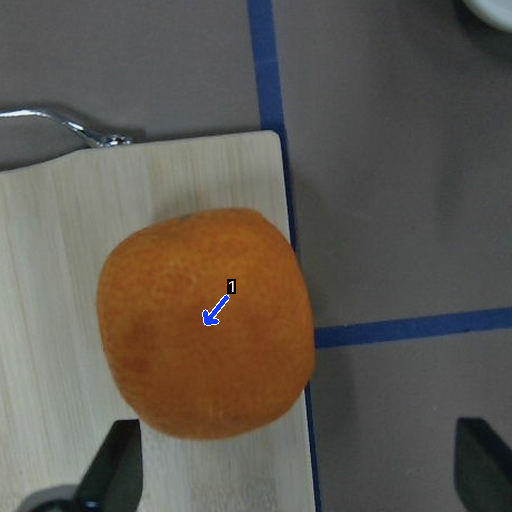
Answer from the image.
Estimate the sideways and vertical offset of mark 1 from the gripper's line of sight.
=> left: 26 mm, up: 37 mm
